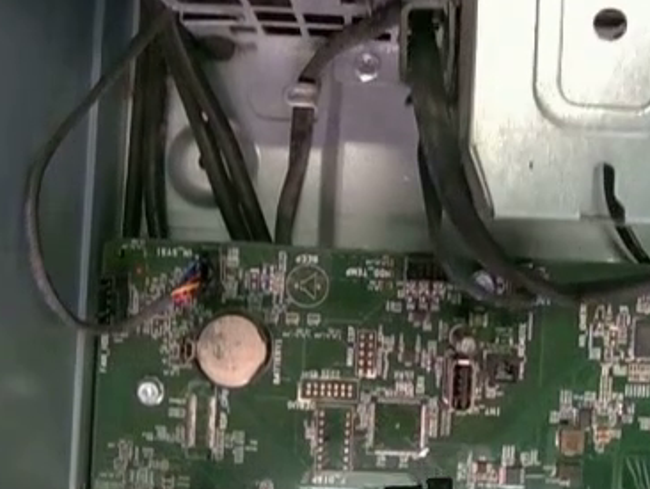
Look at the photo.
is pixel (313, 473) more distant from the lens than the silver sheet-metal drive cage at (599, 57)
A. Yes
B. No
A
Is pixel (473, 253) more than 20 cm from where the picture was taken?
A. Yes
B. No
B
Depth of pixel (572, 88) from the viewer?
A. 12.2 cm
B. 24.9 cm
A
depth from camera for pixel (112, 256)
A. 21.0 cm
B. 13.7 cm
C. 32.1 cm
A
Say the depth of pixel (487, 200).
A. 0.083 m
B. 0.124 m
B
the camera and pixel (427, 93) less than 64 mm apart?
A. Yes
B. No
B
